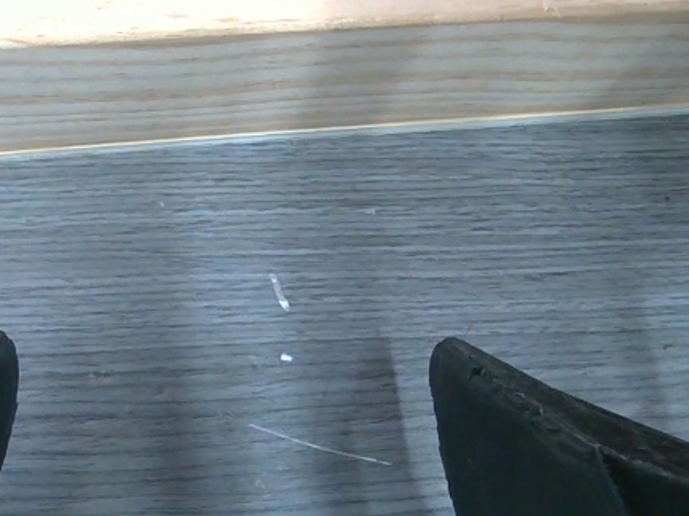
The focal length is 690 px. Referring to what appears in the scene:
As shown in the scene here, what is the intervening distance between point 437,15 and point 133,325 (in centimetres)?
10.5

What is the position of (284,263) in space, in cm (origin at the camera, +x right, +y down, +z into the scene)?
(-1.7, 0.2, 18.7)

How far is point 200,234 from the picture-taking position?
0.184m

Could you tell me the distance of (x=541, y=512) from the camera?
0.095 metres

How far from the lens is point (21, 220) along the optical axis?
175mm

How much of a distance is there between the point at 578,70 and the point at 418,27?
0.183 ft

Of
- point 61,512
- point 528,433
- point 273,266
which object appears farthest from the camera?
point 273,266

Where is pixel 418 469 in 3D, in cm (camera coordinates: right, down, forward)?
(1.8, 5.3, 17.6)

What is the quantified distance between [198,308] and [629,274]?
0.397 ft

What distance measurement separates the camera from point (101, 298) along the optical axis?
17.3cm

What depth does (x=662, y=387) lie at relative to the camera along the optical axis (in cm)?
19.8

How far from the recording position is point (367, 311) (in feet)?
0.614

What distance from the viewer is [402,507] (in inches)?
6.79

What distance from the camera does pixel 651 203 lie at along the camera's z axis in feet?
0.710

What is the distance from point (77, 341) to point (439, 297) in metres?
0.097

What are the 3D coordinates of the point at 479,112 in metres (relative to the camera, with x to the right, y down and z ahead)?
(0.038, -0.042, 0.207)

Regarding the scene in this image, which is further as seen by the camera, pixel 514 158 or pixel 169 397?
pixel 514 158

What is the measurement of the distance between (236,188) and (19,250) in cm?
6.1

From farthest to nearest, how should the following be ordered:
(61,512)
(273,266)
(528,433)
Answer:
(273,266), (61,512), (528,433)

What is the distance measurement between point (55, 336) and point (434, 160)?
0.117 meters

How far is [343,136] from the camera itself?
20.3 cm

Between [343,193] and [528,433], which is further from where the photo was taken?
[343,193]

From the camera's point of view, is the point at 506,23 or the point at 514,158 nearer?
the point at 506,23
